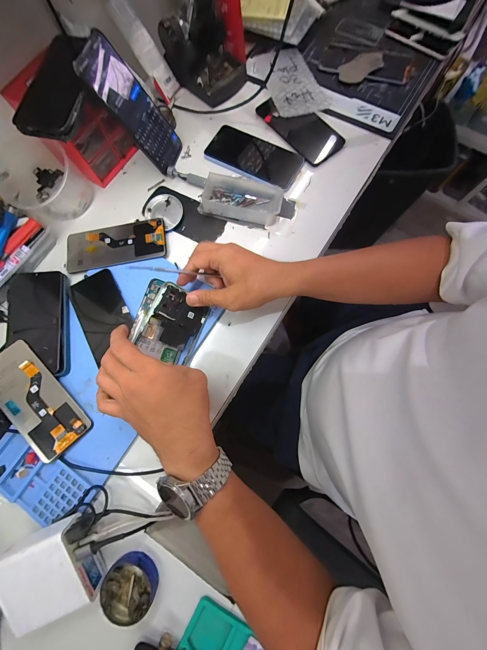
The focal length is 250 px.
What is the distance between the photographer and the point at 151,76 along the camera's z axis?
447mm

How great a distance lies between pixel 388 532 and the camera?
0.664 feet

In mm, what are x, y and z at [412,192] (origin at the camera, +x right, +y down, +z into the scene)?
(598, -467, 867)

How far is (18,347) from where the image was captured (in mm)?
349

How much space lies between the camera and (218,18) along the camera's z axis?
0.440 metres

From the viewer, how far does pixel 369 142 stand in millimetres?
440

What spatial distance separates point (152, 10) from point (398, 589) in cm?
86.9

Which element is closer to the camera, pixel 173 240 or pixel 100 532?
pixel 100 532

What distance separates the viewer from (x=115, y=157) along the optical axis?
17.65 inches

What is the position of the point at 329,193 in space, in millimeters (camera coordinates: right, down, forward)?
(149, -227, 425)

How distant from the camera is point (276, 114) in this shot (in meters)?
0.449

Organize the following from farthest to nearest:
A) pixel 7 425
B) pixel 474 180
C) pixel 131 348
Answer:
pixel 474 180 → pixel 7 425 → pixel 131 348

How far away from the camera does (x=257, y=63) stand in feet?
1.658

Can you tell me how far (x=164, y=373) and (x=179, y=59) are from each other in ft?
1.840

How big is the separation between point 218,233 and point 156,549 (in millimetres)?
452

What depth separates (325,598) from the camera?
0.242 meters

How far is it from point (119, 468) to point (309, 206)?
49.5 centimetres

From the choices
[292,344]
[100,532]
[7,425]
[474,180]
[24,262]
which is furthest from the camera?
[474,180]

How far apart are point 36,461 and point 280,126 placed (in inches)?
25.84

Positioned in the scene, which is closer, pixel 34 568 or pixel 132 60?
pixel 34 568

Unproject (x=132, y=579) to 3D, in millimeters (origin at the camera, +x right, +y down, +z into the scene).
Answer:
(-134, 309, 298)

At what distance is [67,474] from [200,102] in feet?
2.196
